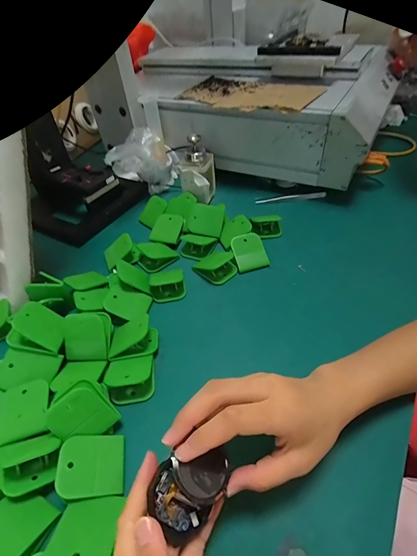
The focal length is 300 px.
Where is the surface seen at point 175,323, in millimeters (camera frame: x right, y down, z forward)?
(-43, 58, 382)

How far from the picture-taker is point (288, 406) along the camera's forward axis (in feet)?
0.68

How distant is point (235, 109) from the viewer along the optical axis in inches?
19.13

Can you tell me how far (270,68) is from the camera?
1.873ft

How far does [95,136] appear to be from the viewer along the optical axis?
65.3cm

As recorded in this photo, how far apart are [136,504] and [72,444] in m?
0.10

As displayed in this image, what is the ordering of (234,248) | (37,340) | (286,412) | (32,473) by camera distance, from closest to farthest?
(286,412)
(32,473)
(37,340)
(234,248)

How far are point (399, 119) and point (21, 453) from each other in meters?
0.88

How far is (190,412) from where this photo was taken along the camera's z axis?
0.672ft

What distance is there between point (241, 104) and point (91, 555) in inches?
23.10

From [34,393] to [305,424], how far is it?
256mm

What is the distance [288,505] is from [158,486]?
11.4 cm

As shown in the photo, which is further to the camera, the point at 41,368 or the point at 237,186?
the point at 237,186

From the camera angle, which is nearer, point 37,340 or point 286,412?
point 286,412

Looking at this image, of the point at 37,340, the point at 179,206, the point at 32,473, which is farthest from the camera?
the point at 179,206

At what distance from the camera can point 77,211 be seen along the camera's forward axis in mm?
555

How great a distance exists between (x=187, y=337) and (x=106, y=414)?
0.13 m

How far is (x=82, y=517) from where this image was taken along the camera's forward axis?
0.23 m

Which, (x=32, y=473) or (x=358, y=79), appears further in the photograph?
(x=358, y=79)

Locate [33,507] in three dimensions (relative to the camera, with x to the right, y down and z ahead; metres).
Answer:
(-0.146, 0.192, 0.245)

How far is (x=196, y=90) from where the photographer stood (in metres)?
0.57

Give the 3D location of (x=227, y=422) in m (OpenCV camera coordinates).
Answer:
(0.012, 0.095, 0.197)

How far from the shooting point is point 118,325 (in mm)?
387
